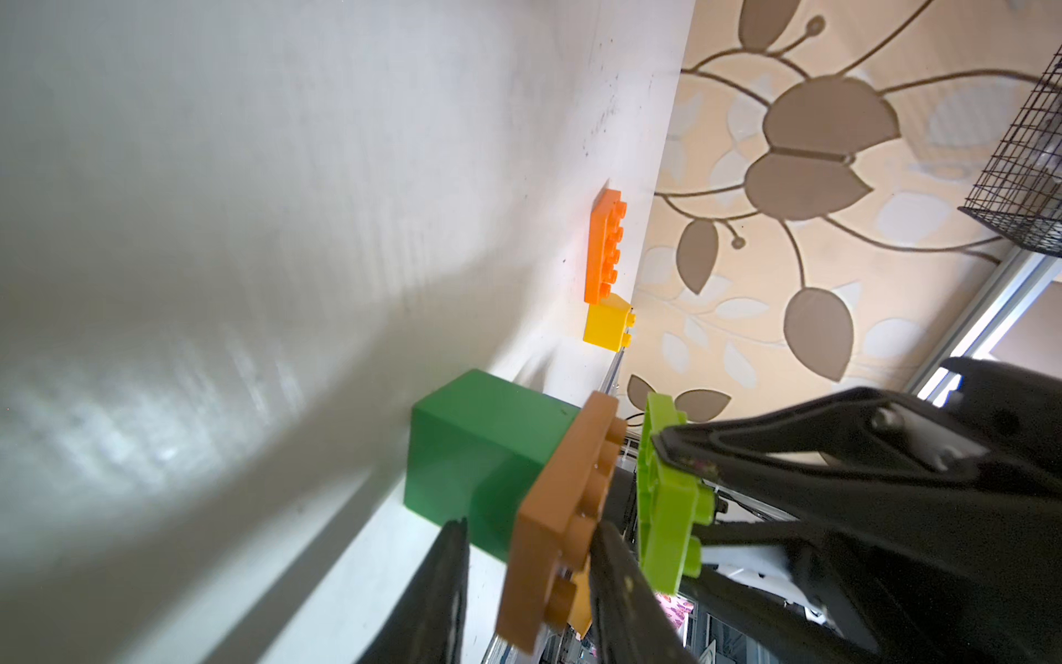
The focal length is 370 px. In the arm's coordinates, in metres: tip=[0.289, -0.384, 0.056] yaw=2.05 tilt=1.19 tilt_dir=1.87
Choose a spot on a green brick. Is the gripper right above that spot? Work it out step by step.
Green brick: pixel (478, 453)
Spot straight below the gripper: (494, 524)
Offset right in the image ~ 0.006 m (measured parallel to the ground, though from here the point appears left of the landing spot)
Offset up in the image ~ 0.018 m
Image right, in the arm's axes = (cos(yaw), sin(yaw)) = (cos(2.05), sin(2.05)) = (-0.461, 0.887)
Image up, in the arm's axes = (-sin(yaw), cos(yaw)) = (-0.887, -0.461)
Move = offset right * image right + offset up * image up = 0.006 * (-0.461, 0.887) + 0.018 * (-0.887, -0.461) = (-0.019, -0.003) m
New position = tip + move = (0.289, -0.384) + (-0.019, -0.003) = (0.270, -0.387) m
Distance to move = sqrt((-0.019)**2 + (-0.003)**2) = 0.019 m
Lined up (within 0.02 m)? 0.019 < 0.02, so yes
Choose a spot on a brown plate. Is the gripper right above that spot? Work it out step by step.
Brown plate: pixel (551, 517)
Spot straight below the gripper: (494, 524)
Offset right in the image ~ -0.007 m (measured parallel to the ground, though from here the point appears right of the landing spot)
Offset up in the image ~ 0.028 m
Image right, in the arm's axes = (cos(yaw), sin(yaw)) = (cos(2.05), sin(2.05)) = (-0.461, 0.887)
Image up, in the arm's axes = (-sin(yaw), cos(yaw)) = (-0.887, -0.461)
Move = offset right * image right + offset up * image up = -0.007 * (-0.461, 0.887) + 0.028 * (-0.887, -0.461) = (-0.022, -0.019) m
New position = tip + move = (0.289, -0.384) + (-0.022, -0.019) = (0.267, -0.403) m
Distance to move = sqrt((-0.022)**2 + (-0.019)**2) = 0.029 m
Lined up (within 0.02 m)? 0.029 >= 0.02, so no
